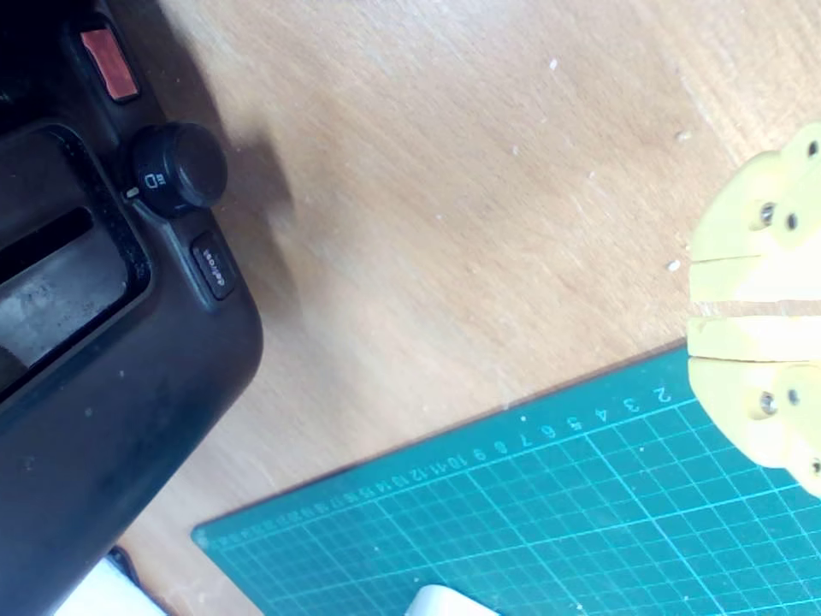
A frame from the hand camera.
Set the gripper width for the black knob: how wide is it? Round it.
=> About 4 cm.
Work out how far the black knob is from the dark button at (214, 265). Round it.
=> About 5 cm.
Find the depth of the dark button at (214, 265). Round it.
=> About 29 cm.
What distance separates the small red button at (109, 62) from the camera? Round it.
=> About 25 cm.
